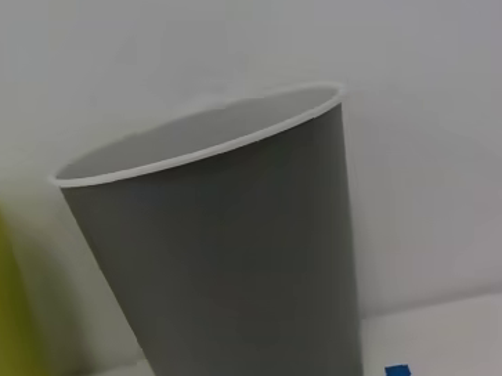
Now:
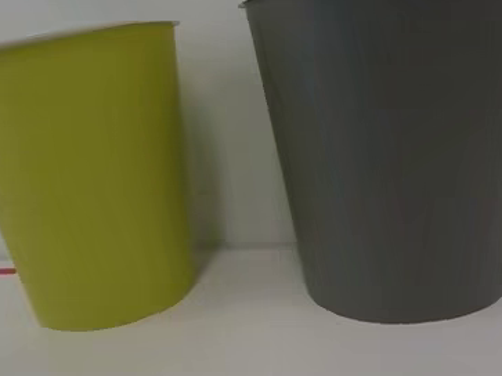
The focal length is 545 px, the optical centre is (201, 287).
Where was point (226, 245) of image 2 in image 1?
[96, 369]
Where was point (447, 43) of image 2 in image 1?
[260, 222]
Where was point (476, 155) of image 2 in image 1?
[309, 305]
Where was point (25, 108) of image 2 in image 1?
out of view
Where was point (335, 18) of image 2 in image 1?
[150, 211]
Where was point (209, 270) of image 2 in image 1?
out of view
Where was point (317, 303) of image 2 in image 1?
out of view
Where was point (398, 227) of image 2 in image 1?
out of view
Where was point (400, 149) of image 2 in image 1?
[239, 314]
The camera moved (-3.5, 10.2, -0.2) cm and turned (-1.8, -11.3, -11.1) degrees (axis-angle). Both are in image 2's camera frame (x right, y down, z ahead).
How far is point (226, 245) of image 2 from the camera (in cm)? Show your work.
In image 1: (96, 369)
Lens distortion: small
With the camera's turn undone = (96, 369) rotated by (1.8, 11.3, 11.1) degrees = (193, 339)
Parallax in y = 339 − 245 = 94 px
Pixels from centre = 339 − 287 = 52 px
Depth = (focal length × move down − pixels from centre × move ahead) / parallax = (545 × 10.2 − 52 × (-0.2)) / 94 = (5559 − (-10.4)) / 94 = 5569.4 / 94 = 59.2 cm
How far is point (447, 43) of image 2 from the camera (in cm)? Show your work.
In image 1: (260, 222)
Lens distortion: small
With the camera's turn undone = (260, 222) rotated by (1.8, 11.3, 11.1) degrees = (386, 225)
Parallax in y = 225 − 43 = 182 px
Pixels from centre = 225 − 287 = -62 px
Depth = (focal length × move down − pixels from centre × move ahead) / parallax = (545 × 10.2 − (-62) × (-0.2)) / 182 = (5559 − 12.4) / 182 = 5546.6 / 182 = 30.5 cm
